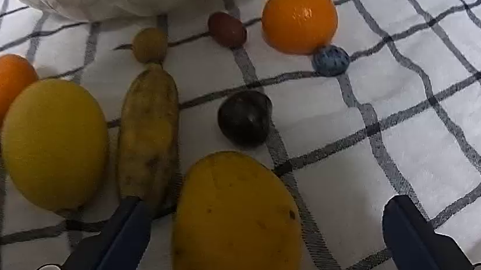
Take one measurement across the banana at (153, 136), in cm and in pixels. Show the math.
True size ≈ 2.7 cm
Endpoints: (118, 135), (177, 137)
Apparent size = √((177 - 118)² + (137 - 135)²) = 59 px
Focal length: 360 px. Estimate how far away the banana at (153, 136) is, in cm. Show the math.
Distance from the camera = focal length × true size / apparent size = 360 × 2.7 / 59 = 16.5 cm
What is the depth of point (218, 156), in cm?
14.9
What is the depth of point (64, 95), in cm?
14.0
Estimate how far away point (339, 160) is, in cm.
17.5
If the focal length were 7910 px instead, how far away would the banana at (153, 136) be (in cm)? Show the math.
Distance from the camera = focal length × true size / apparent size = 7910 × 2.7 / 59 = 362.0 cm
